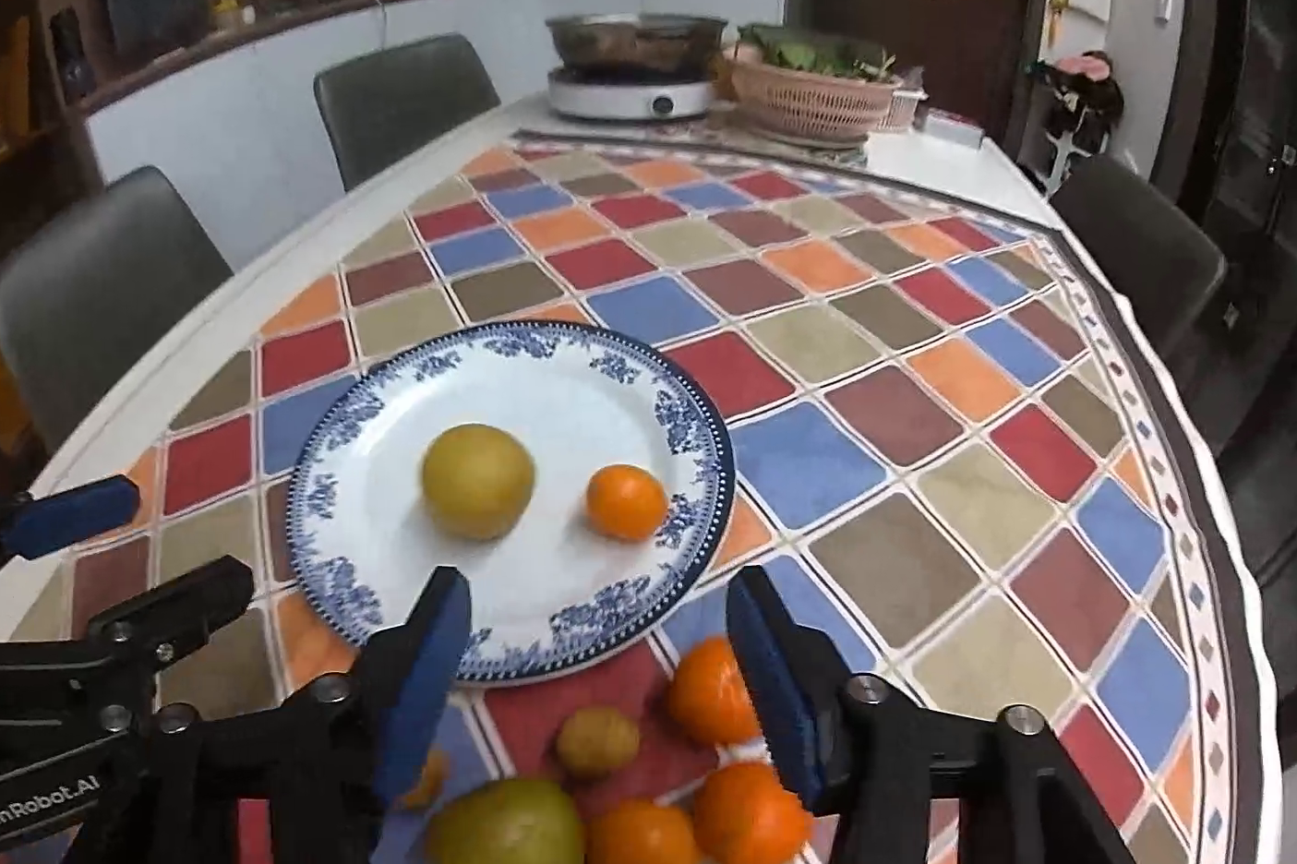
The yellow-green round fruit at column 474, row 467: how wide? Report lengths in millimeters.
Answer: I'd say 47 millimeters.
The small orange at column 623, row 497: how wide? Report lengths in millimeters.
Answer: I'd say 34 millimeters.
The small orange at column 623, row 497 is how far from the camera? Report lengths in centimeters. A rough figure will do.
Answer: Somewhere near 23 centimeters.
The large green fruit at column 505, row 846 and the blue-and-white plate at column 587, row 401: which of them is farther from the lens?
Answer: The blue-and-white plate.
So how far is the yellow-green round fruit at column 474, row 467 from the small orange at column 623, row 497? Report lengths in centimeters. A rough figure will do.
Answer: The distance is about 6 centimeters.
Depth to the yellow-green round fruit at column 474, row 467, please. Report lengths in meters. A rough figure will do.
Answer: It's about 0.22 meters away.
